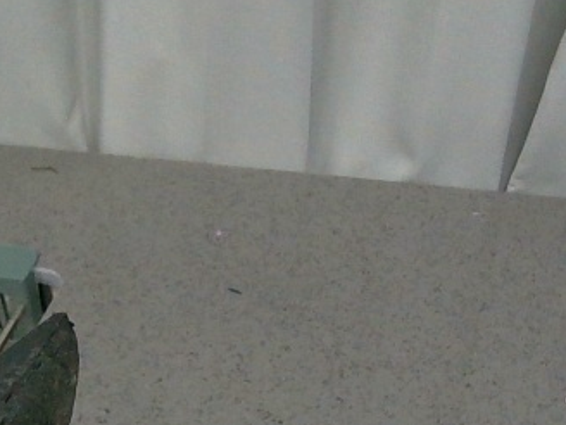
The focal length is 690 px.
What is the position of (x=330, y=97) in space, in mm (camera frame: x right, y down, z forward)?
(44, -105, 629)

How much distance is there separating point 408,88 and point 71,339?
547mm

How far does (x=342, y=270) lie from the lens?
0.540 meters

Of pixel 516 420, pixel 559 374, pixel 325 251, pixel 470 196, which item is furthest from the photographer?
pixel 470 196

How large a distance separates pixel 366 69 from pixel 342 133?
0.067m

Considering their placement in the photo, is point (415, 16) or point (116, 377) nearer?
point (116, 377)

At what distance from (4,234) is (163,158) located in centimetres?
17.1

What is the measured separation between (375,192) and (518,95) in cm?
15.4

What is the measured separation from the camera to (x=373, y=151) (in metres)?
0.651

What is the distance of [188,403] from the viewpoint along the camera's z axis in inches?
16.72

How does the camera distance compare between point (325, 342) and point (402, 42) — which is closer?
point (325, 342)

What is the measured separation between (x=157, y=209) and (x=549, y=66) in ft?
1.188

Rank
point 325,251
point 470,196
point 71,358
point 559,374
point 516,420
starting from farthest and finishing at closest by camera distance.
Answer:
1. point 470,196
2. point 325,251
3. point 559,374
4. point 516,420
5. point 71,358

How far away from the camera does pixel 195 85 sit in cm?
62.9

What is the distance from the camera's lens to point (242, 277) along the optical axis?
0.528m

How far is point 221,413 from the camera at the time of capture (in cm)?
41.8

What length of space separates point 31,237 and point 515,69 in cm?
42.5

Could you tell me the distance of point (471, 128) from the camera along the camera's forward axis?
0.619m

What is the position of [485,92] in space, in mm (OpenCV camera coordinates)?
(177, -105, 597)

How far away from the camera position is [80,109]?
0.665m

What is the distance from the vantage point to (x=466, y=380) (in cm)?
45.1

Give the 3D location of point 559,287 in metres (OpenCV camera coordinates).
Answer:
(0.219, 0.059, 0.538)

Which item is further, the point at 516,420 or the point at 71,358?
the point at 516,420
